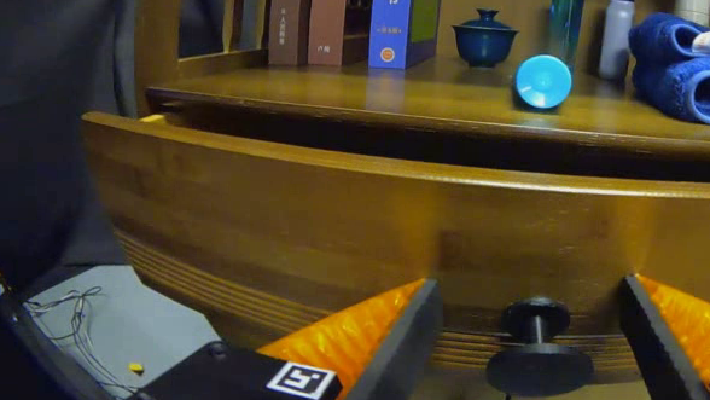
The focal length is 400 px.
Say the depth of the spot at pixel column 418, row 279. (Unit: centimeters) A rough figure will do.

roughly 16 cm

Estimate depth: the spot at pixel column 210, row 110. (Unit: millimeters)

roughly 234 mm

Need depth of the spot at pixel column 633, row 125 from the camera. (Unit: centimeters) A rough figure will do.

roughly 16 cm

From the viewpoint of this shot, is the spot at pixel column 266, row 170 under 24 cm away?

yes

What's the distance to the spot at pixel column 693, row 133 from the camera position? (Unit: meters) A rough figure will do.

roughly 0.14 m

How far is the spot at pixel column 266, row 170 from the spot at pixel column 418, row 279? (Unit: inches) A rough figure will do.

roughly 3 in

